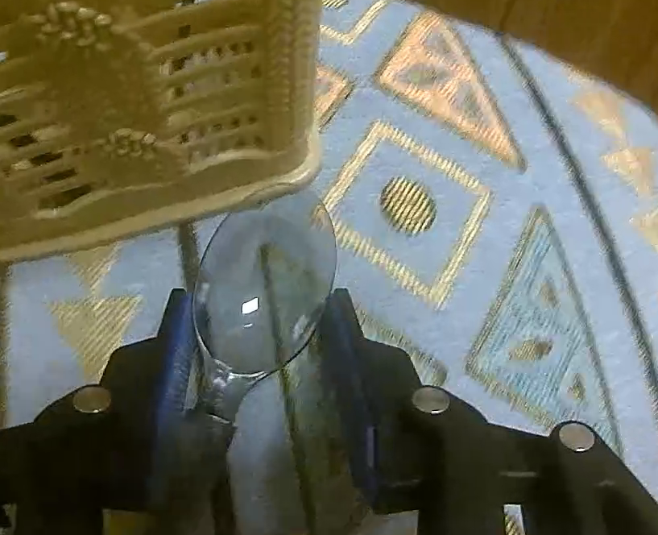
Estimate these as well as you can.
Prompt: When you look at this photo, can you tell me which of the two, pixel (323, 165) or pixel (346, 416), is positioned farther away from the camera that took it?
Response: pixel (323, 165)

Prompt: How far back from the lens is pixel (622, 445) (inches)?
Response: 4.8

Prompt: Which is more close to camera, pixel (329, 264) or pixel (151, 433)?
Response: pixel (151, 433)

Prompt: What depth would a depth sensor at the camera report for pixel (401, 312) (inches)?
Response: 5.3

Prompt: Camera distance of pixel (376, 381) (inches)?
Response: 3.6

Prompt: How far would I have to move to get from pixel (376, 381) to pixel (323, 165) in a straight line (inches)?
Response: 3.1

